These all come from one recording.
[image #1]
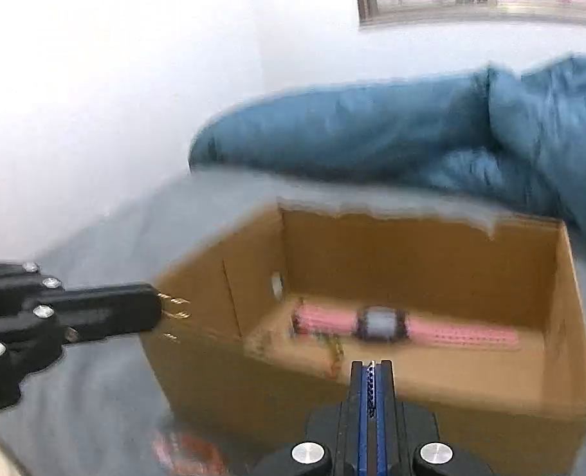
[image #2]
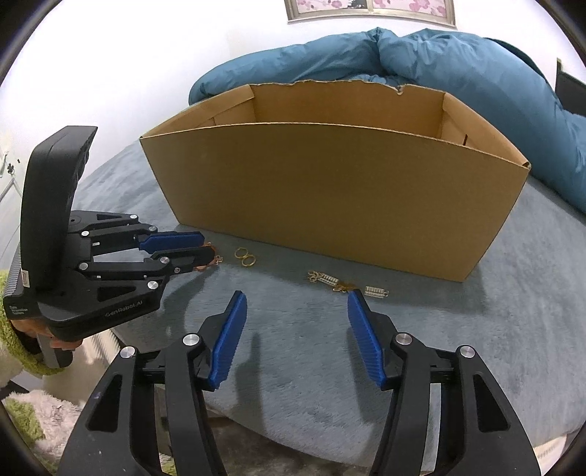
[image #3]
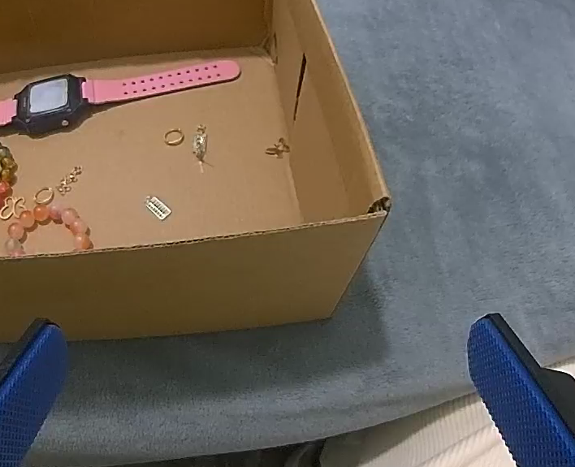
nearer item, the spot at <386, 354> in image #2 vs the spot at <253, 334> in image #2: The spot at <386, 354> in image #2
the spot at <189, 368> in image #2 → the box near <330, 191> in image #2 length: 116mm
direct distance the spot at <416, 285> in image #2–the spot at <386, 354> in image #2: 104mm
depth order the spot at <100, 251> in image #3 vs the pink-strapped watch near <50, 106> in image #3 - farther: The pink-strapped watch near <50, 106> in image #3
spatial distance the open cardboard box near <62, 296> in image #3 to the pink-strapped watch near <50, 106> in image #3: 169mm
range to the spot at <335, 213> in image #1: 401mm
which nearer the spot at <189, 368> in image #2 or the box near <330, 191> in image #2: The spot at <189, 368> in image #2
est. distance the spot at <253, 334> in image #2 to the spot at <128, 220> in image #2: 144mm
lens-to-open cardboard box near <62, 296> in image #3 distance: 180mm
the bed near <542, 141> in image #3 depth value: 328mm
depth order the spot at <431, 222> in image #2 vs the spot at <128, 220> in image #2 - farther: The spot at <128, 220> in image #2
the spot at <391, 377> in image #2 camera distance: 60mm
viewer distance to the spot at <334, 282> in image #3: 210mm
